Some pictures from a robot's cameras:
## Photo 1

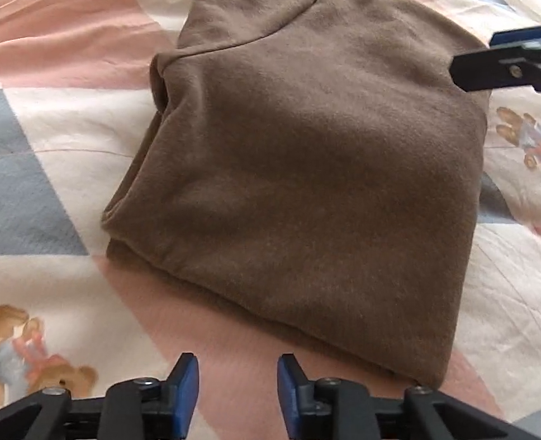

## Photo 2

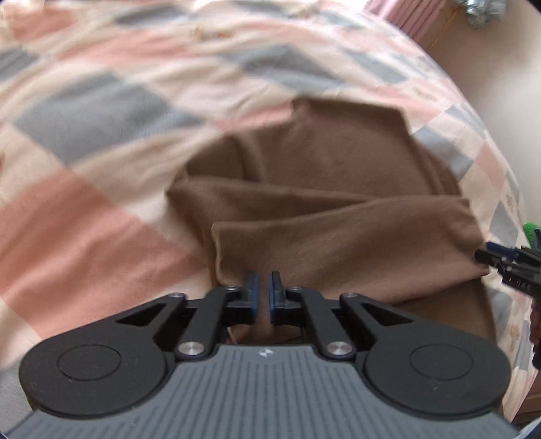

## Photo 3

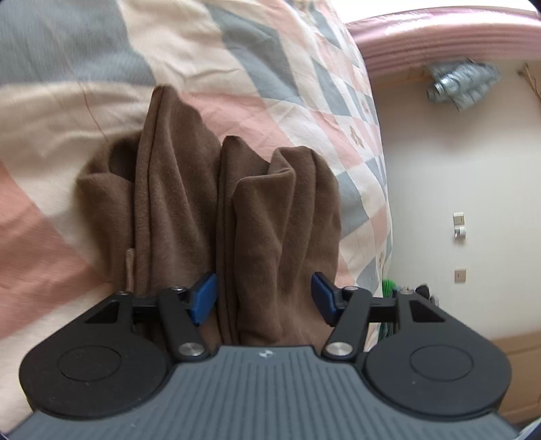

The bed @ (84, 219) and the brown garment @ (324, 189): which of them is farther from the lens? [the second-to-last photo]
brown garment
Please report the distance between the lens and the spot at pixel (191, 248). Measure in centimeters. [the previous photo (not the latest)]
18.4
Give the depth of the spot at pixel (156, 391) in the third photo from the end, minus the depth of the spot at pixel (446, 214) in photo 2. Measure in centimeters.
-17.0
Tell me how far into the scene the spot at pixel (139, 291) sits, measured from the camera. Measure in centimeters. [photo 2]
15.4
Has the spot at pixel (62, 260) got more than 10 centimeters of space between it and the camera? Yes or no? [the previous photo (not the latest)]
yes
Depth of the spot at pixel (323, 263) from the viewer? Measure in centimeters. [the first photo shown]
19.1
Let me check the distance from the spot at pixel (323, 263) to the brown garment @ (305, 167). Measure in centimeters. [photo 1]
4.5
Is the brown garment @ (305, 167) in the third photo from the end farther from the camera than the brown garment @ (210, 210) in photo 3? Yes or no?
yes
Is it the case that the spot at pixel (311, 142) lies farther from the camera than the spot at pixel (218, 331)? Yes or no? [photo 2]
yes
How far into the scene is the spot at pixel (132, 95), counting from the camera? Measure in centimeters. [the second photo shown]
21.1
